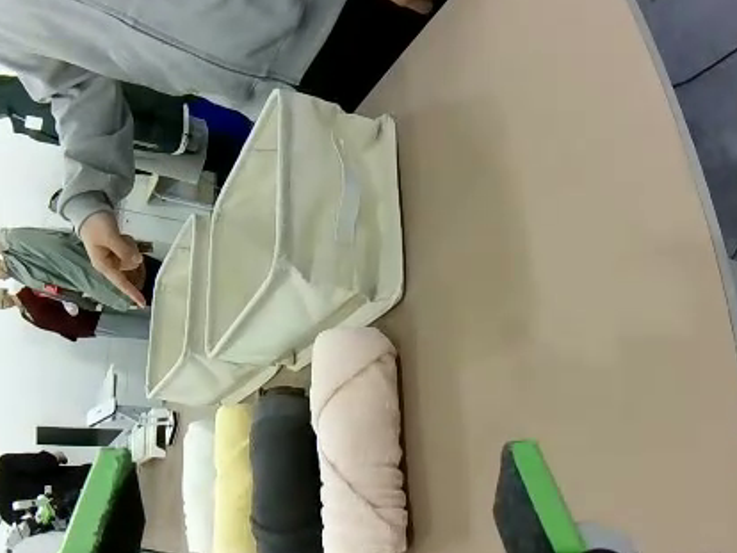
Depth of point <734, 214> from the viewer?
~1.182 metres
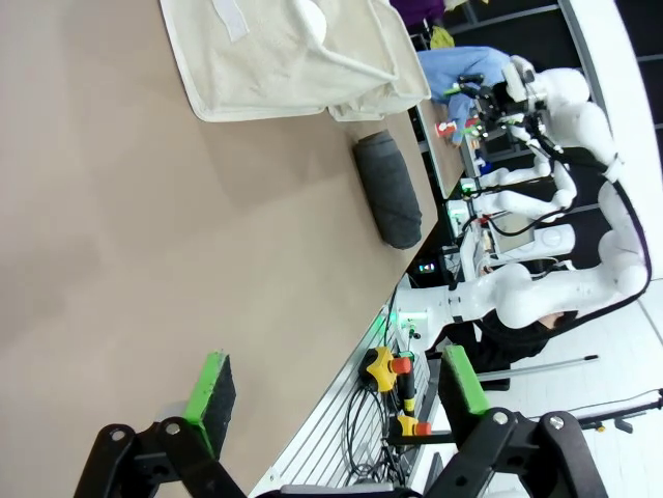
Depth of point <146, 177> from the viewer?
~0.268 metres
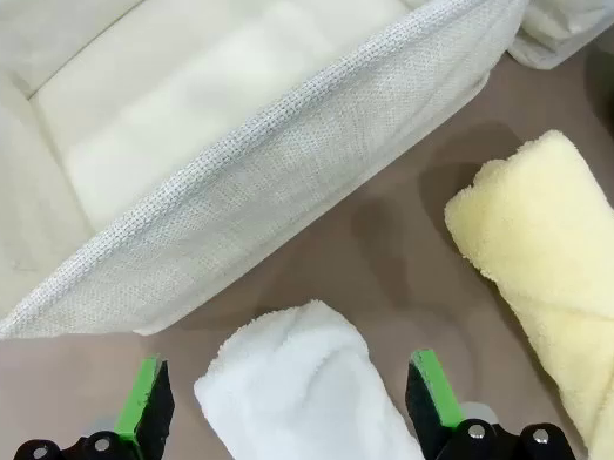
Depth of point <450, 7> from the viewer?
~0.116 metres
